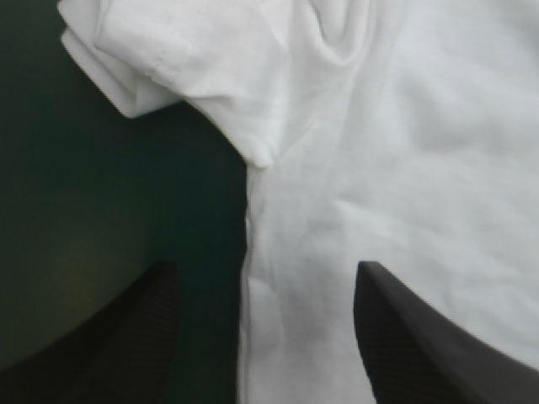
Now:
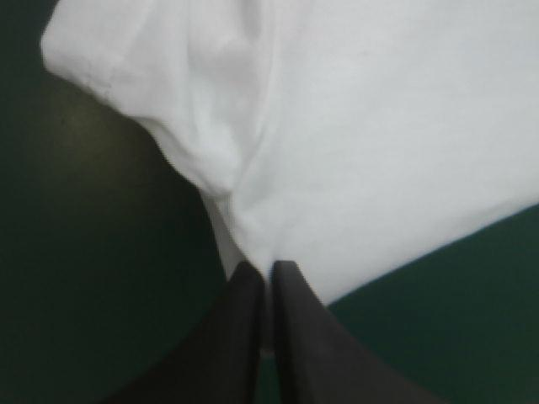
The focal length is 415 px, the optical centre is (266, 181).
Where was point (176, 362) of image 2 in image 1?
on the gripper
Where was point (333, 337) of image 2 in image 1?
on the gripper
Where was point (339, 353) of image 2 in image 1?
on the gripper
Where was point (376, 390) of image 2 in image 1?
on the gripper
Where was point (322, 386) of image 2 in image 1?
on the gripper
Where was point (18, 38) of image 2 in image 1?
out of view
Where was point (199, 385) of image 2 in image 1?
on the gripper
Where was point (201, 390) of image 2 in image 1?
on the gripper
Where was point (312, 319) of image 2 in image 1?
on the gripper
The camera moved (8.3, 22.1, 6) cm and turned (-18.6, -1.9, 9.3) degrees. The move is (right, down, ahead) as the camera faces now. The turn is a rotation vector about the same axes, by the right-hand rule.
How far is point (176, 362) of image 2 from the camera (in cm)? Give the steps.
Same point in image 1: it moves with the camera, so can't triangulate
Estimated depth ≈ 7.0 cm
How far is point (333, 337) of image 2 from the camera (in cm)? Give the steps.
Same point in image 1: it moves with the camera, so can't triangulate
Estimated depth ≈ 7.8 cm
